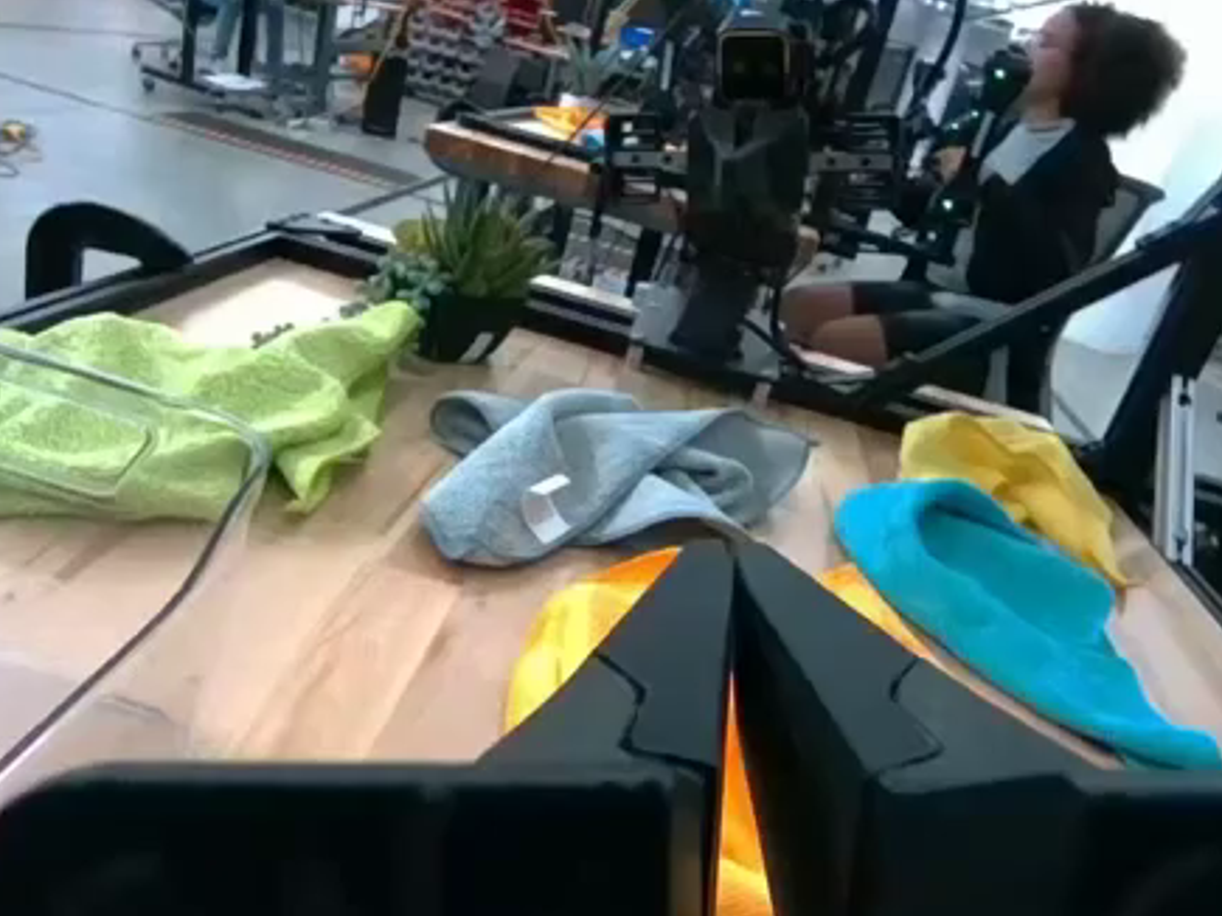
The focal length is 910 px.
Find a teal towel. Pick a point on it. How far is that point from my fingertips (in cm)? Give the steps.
Where the fingertips would meet: pixel (744, 588), depth ≈ 11.0 cm
Teal towel: pixel (987, 588), depth ≈ 51.8 cm
Forward = object depth - fingertip depth = 51.8 - 11.0 = 40.8 cm
Right of the fingertips ≈ 17.6 cm
Down from the fingertips ≈ 7.2 cm
Total distance = √(forward² + right² + down²) = √(40.8² + 17.6² + 7.2²) = 45.0 cm
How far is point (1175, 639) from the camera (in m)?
0.56
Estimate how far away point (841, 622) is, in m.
0.08
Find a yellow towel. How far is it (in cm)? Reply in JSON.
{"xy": [1001, 453], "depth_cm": 63.7}
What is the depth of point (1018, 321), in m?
0.72
